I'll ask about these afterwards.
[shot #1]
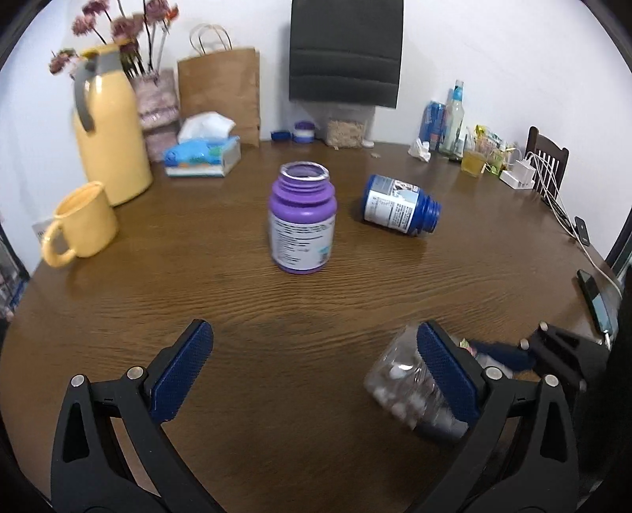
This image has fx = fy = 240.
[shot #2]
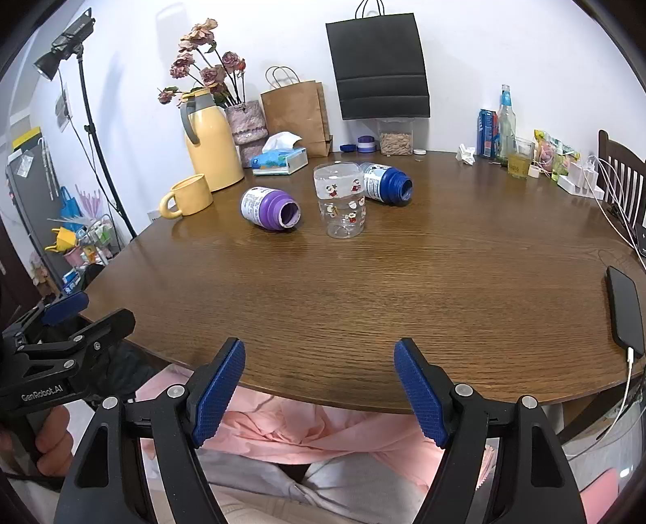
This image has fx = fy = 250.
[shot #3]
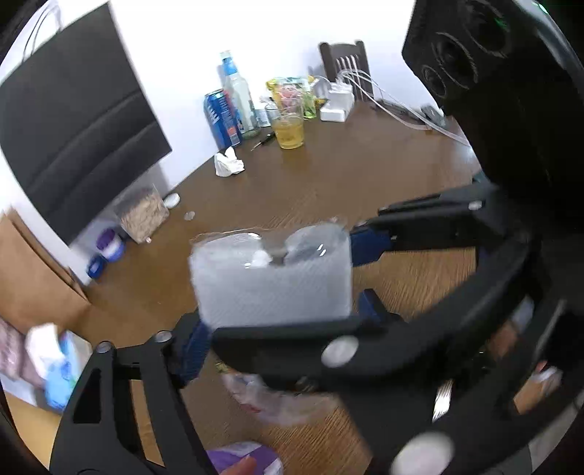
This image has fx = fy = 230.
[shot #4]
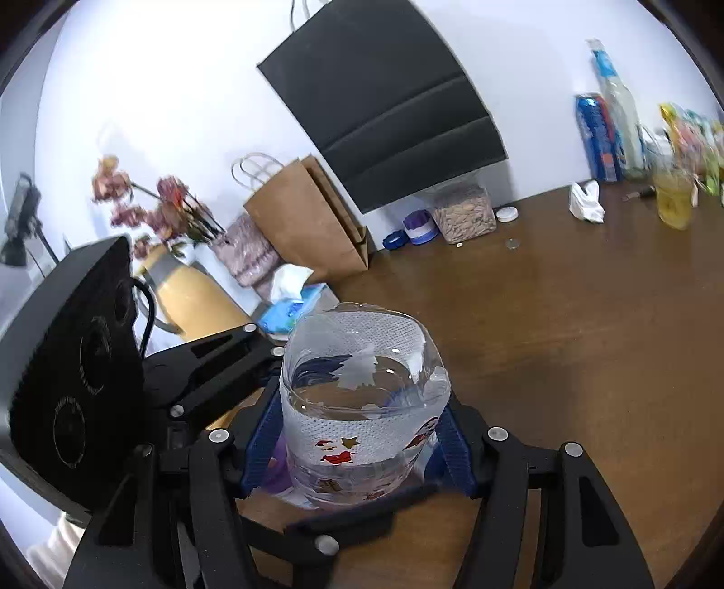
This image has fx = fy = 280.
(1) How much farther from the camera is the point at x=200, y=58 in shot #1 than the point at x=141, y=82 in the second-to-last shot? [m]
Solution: 0.075m
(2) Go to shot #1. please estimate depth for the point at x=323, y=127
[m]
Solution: around 0.614m
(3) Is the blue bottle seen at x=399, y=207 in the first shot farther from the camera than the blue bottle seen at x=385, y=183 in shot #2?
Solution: no
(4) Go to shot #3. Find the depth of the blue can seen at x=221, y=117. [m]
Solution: around 0.491m
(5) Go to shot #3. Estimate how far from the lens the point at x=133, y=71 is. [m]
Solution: around 0.208m
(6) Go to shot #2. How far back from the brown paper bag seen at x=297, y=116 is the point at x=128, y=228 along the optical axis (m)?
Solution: around 0.132m
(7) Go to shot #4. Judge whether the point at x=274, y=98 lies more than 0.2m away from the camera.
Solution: yes
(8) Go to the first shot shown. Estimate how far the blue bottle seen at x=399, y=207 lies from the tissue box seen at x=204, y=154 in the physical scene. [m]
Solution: around 0.342m
